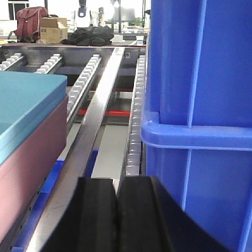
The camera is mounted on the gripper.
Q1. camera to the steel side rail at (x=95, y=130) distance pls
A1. 0.610 metres.

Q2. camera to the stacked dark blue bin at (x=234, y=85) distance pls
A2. 0.267 metres.

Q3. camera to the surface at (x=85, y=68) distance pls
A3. 1.006 metres.

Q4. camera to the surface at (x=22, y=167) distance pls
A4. 0.385 metres.

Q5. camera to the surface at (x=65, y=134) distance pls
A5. 0.536 metres.

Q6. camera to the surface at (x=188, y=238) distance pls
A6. 0.082 metres.

